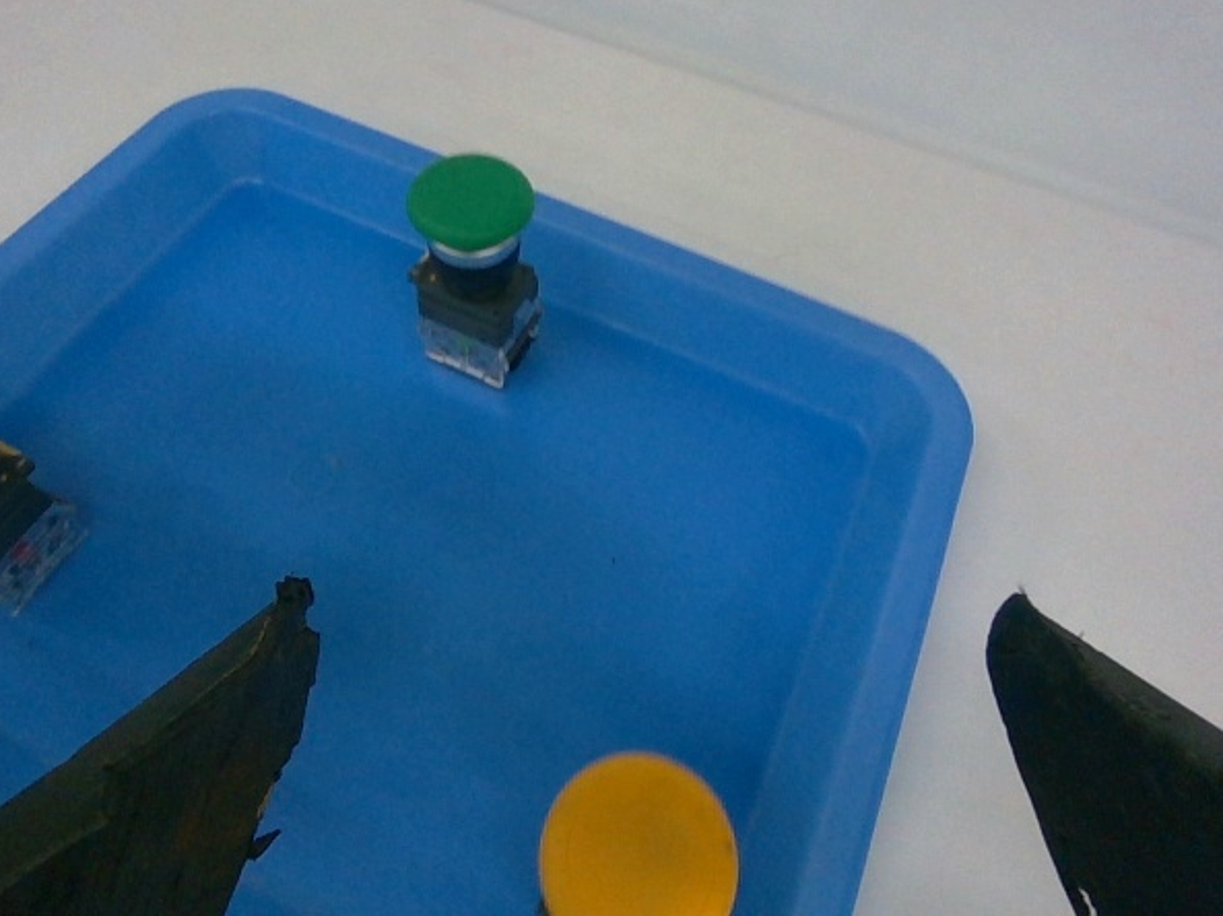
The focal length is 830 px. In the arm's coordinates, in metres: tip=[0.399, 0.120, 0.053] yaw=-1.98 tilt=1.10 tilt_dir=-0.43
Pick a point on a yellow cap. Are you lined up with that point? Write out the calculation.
Yellow cap: pixel (640, 842)
Where the gripper would land if lowered straight down: (606, 767)
Gap right in the image ~ 0.007 m
Gap up in the image ~ -0.013 m
Image right, in the arm's axes = (cos(yaw), sin(yaw)) = (cos(-1.98), sin(-1.98)) = (-0.398, -0.917)
Image up, in the arm's axes = (-sin(yaw), cos(yaw)) = (0.917, -0.398)
Move = gap right * image right + gap up * image up = 0.007 * (-0.398, -0.917) + (-0.013) * (0.917, -0.398) = (-0.015, -0.001) m
Target = tip + move = (0.399, 0.120) + (-0.015, -0.001) = (0.384, 0.119) m
Distance to move = sqrt((-0.015)**2 + (-0.001)**2) = 0.015 m
Lined up (within 0.02 m)? 0.015 < 0.02, so yes
